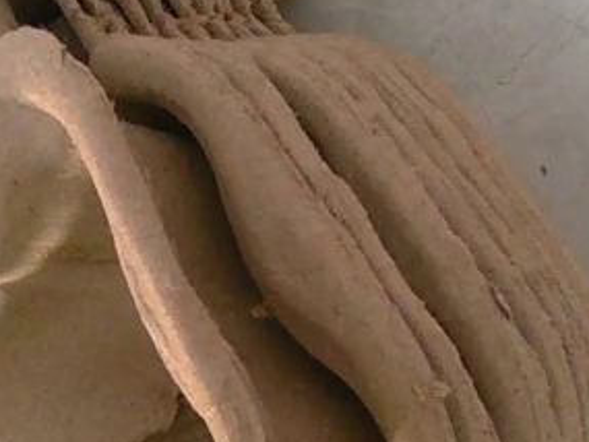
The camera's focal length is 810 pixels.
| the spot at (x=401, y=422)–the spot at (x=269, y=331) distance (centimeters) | 2.2 |
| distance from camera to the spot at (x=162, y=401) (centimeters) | 16.1 |
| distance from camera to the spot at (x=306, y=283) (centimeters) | 9.9 |
